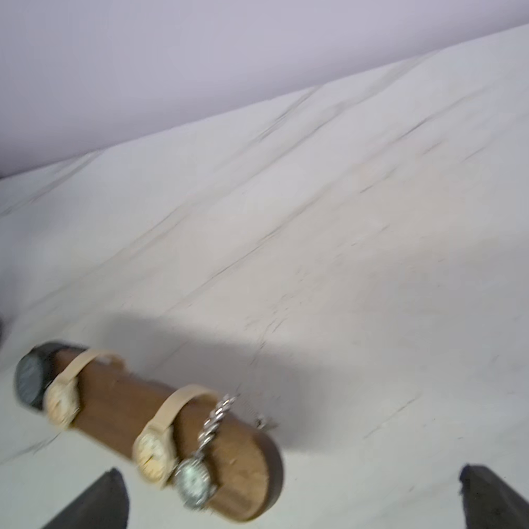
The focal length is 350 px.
Tell me whether the silver jewelled watch @ (194, 480) is left or right of the end effector. Answer: Left
Quick one: fingertip distance to the dark watch @ (36, 371)? Answer: 28.9 cm
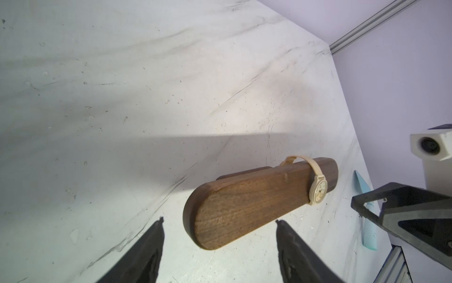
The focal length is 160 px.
Tell me whether the beige watch @ (319, 187) is left or right of the end effector. Answer: Right
